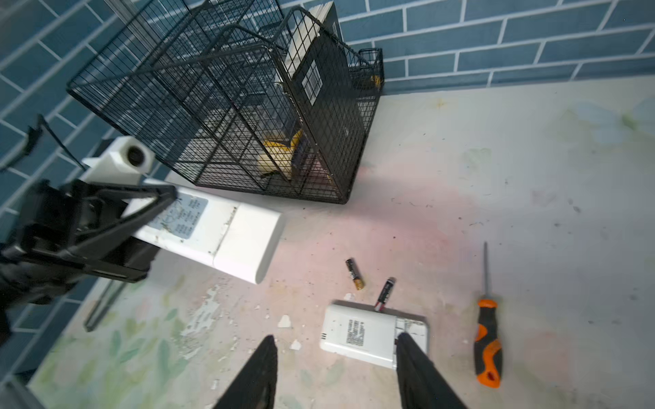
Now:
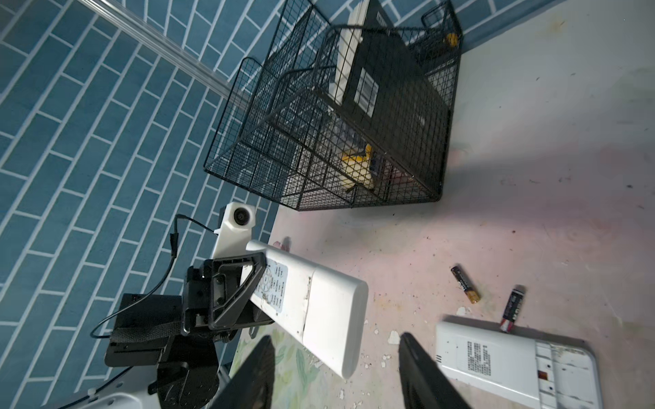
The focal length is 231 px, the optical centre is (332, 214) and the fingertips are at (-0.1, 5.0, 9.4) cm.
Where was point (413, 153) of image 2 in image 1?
[336, 155]
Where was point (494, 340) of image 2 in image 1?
[369, 317]
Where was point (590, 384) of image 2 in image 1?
[423, 345]
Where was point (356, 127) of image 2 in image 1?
[298, 108]
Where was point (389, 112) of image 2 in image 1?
[325, 111]
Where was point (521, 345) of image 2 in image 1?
[387, 320]
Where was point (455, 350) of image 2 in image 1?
[338, 327]
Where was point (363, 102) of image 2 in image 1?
[308, 90]
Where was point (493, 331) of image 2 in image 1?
[369, 311]
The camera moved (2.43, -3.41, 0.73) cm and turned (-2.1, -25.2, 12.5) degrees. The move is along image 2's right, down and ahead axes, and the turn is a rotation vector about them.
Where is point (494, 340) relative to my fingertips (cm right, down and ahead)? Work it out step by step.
In image 1: (369, 317)
Lens distortion: small
Without the rotation = (369, 317) rotated by (2.1, 25.2, -12.5) degrees = (514, 303)
Disparity in y = 303 - 340 = -37 px
Pixels from centre = 303 - 214 = 89 px
Depth = (focal length · move down - pixels from centre · move ahead) / disparity = (231 · (-3.41) - 89 · 0.73) / (-37) = (-787.71 - 64.97) / (-37) = -852.68 / (-37) = 23.0 cm
Right of the camera ≈ 16.1 cm
Down from the camera ≈ 11.7 cm
Offset = (right, down, depth) - fingertips = (16.1, 11.7, 23.0) - (-0.1, 5.0, 9.4) = (16.2, 6.7, 13.6) cm
Is that point where the fingertips would close? no
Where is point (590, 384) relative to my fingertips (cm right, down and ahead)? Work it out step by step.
In image 1: (423, 345)
Lens distortion: small
Without the rotation = (423, 345) rotated by (2.1, 25.2, -12.5) degrees = (613, 338)
Disparity in y = 338 - 384 = -46 px
Pixels from centre = 338 - 214 = 124 px
Depth = (focal length · move down - pixels from centre · move ahead) / disparity = (231 · (-3.41) - 124 · 0.73) / (-46) = (-787.71 - 90.52) / (-46) = -878.23 / (-46) = 19.1 cm
Right of the camera ≈ 21.5 cm
Down from the camera ≈ 13.3 cm
Offset = (right, down, depth) - fingertips = (21.5, 13.3, 19.1) - (-0.1, 5.0, 9.4) = (21.6, 8.3, 9.7) cm
Is that point where the fingertips would close? no
